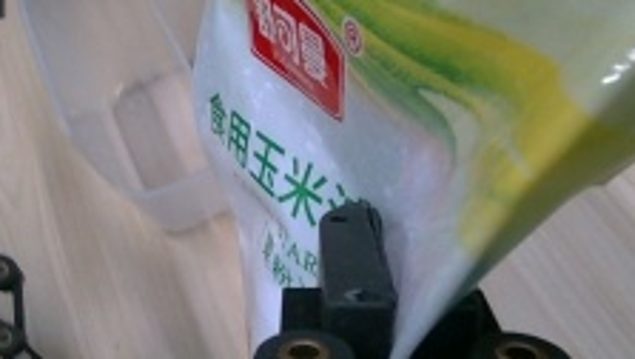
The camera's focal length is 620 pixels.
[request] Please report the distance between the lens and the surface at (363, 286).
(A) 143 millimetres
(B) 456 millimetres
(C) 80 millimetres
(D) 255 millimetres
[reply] C
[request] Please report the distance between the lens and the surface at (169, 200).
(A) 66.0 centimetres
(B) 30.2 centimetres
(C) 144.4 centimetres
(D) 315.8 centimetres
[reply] B
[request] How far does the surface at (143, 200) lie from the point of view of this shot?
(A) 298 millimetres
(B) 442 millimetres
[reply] A
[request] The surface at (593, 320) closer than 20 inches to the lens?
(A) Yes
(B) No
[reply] A
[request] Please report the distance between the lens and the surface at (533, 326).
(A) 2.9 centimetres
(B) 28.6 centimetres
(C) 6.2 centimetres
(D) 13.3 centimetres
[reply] B
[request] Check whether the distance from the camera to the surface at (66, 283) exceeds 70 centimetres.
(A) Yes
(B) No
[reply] B
